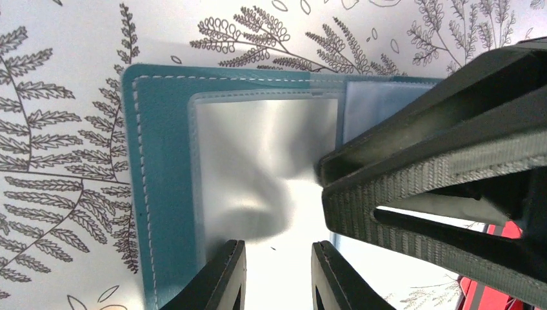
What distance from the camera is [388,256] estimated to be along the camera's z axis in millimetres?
147

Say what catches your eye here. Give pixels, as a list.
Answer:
- clear pocket (258, 162)

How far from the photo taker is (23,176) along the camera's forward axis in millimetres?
71

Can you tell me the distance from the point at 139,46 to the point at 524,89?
4.71 inches

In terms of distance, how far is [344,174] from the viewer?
10.8 centimetres

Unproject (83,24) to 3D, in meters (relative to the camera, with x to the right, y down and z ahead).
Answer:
(-0.049, -0.033, 0.071)

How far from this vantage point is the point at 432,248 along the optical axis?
0.266 ft

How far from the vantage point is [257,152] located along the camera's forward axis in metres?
0.099

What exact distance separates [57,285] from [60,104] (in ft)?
0.170

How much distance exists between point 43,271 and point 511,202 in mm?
158

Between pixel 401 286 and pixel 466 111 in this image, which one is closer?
pixel 466 111

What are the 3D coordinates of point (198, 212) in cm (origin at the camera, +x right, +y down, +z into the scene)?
(-2.6, 2.0, 9.4)

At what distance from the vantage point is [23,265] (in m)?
0.075

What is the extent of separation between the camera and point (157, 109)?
82mm

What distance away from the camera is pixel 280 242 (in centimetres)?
11.0

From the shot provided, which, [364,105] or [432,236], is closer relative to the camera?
[432,236]

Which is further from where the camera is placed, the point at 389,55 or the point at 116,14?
the point at 389,55

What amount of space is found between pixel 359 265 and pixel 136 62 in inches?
5.12
